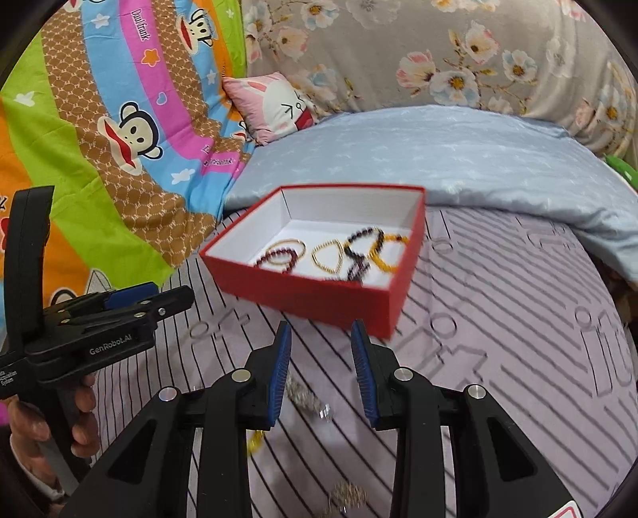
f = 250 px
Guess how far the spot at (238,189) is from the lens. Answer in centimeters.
The camera is separated from the spot at (238,189) by 50.6cm.

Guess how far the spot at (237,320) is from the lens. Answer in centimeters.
The camera is separated from the spot at (237,320) by 26.7cm.

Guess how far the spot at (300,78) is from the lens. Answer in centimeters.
The camera is separated from the spot at (300,78) by 90.3cm.

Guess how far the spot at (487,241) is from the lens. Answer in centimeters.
The camera is separated from the spot at (487,241) by 26.6cm.

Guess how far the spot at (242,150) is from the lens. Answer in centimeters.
The camera is separated from the spot at (242,150) by 67.4cm.

